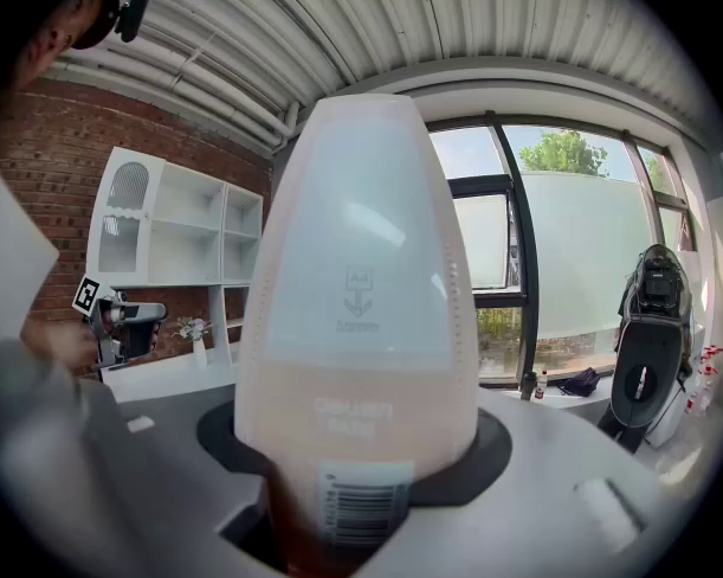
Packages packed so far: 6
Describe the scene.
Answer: A fisheye view shows a large pale package with a barcode filling the middle of the image, close to the camera. Behind it are white shelves against a brick wall on the left and large windows on the right. Part of a person is visible at the left edge, and a dark chair-like object stands near the windows.
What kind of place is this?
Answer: An indoor room with large windows
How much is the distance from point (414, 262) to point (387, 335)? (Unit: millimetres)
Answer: 30 mm
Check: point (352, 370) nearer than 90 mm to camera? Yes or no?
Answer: yes
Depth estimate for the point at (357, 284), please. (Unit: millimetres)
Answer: 66 mm
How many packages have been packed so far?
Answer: 6 packages
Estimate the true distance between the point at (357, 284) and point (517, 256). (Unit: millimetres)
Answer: 1460 mm
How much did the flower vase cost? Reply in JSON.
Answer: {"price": null, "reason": "can't tell from the photo"}
